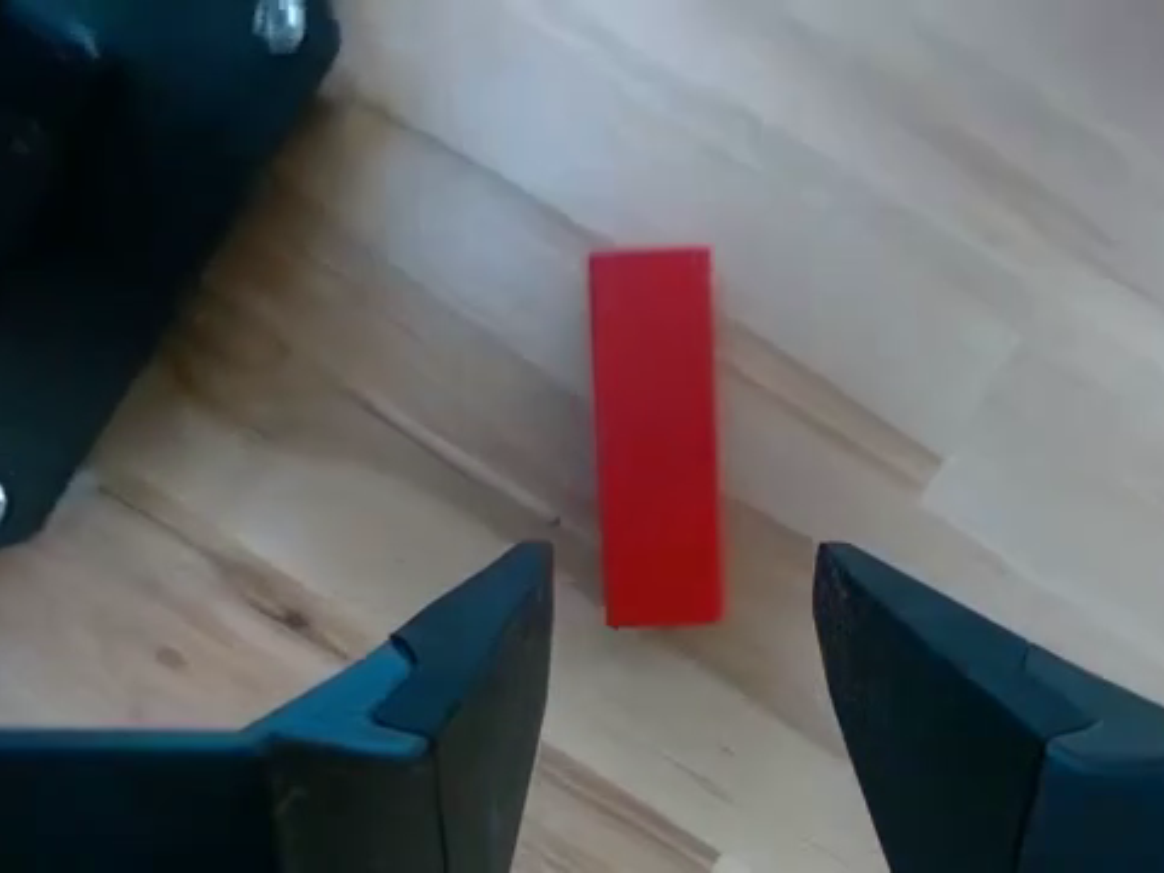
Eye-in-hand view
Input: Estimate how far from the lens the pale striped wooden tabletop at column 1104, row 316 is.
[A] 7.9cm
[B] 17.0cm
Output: [B]
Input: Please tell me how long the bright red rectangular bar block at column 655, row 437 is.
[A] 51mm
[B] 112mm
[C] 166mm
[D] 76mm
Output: [D]
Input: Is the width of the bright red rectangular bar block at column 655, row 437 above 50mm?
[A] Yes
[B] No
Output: [B]
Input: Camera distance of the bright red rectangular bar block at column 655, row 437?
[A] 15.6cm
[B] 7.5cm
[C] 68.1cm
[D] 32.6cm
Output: [A]
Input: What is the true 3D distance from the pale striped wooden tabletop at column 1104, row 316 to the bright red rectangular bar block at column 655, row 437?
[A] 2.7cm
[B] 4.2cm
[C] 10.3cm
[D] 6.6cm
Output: [C]
